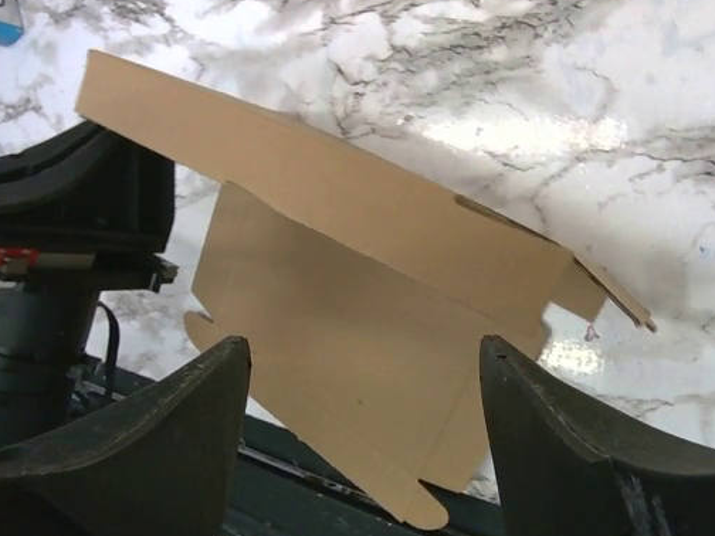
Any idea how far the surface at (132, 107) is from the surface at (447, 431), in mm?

236

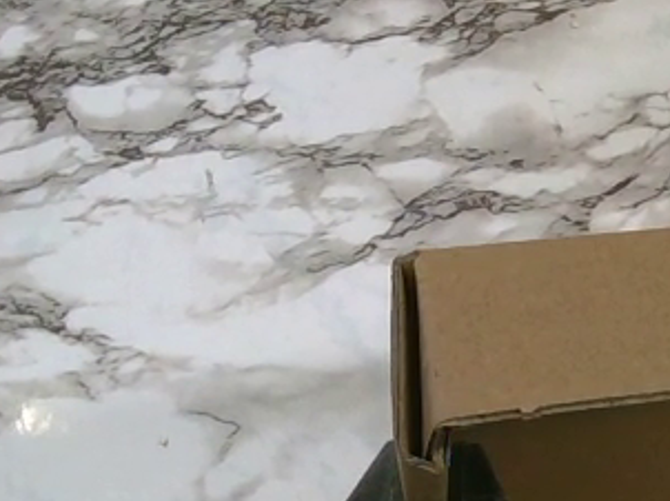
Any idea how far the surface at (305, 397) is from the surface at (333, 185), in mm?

70

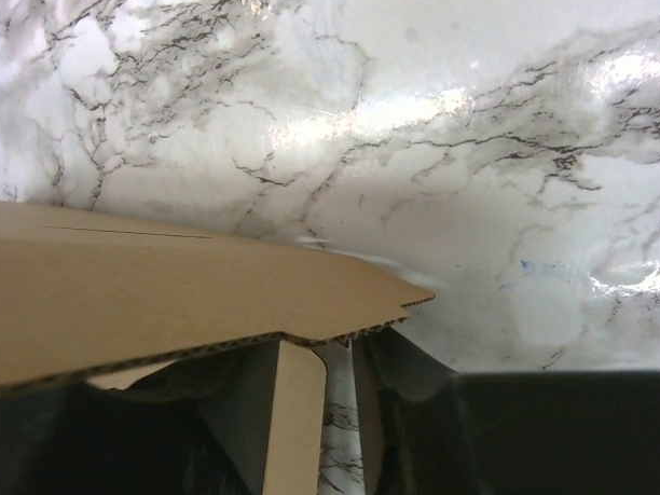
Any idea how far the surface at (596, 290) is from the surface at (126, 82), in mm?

210

